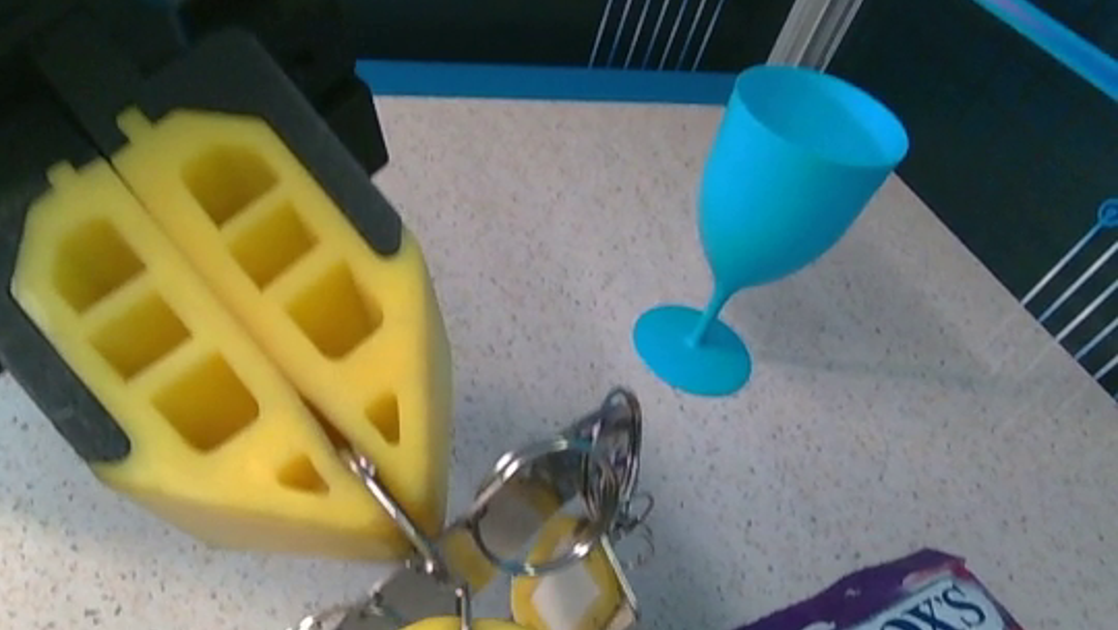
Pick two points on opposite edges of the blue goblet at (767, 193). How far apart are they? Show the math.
Physical size ~ 18.4 cm
Opposite edges: (646, 366), (846, 81)
Apparent size = sqrt((846 - 646)**2 + (366 - 81)**2) = 348 px
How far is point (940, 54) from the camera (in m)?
0.66
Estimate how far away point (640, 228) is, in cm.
57.7
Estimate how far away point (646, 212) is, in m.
0.59
